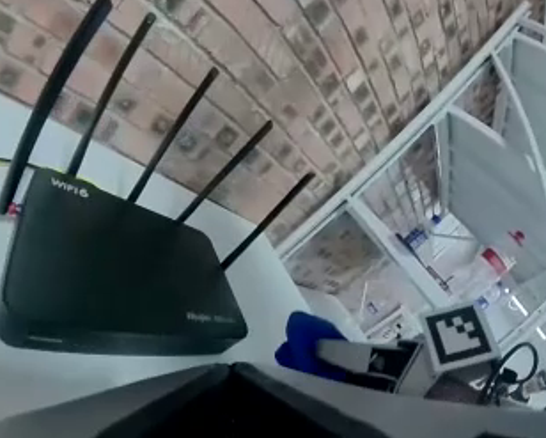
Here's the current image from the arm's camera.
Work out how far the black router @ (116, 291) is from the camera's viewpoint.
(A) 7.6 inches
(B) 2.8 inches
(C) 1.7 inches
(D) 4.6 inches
A
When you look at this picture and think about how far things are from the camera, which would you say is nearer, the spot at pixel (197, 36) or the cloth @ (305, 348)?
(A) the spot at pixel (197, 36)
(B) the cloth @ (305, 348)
B
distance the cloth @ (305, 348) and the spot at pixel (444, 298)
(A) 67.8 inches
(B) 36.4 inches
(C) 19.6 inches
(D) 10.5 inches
C
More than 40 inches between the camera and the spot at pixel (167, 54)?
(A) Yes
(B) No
B
